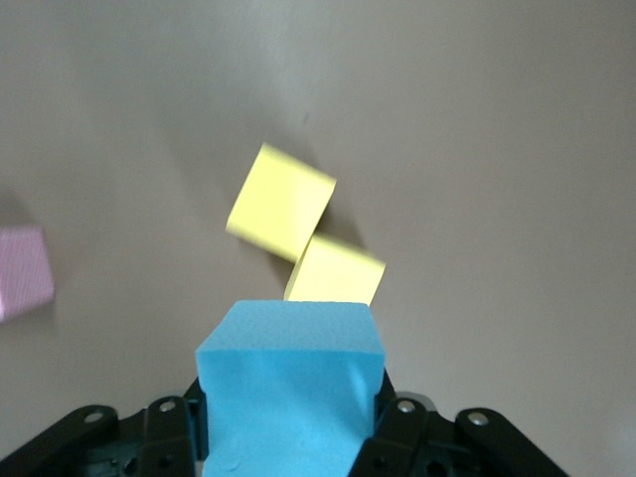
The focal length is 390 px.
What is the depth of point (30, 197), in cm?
32.1
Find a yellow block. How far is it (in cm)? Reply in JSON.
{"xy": [285, 194], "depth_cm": 28.1}
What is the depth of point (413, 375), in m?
0.376
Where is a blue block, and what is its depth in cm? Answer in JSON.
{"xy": [292, 370], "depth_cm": 11.6}
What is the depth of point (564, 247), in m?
0.372
